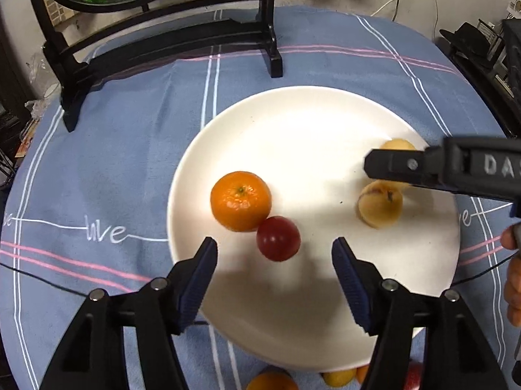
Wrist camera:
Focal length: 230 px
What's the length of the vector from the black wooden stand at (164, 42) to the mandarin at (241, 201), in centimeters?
About 28.5cm.
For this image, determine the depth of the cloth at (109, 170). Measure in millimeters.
Depth: 203mm.
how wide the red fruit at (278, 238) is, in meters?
Maybe 0.032m.
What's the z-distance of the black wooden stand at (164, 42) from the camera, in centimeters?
It's roughly 26.0cm from the lens.
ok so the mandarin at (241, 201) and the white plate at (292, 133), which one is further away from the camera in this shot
It's the white plate.
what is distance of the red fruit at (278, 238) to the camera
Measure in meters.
Approximately 0.149m.
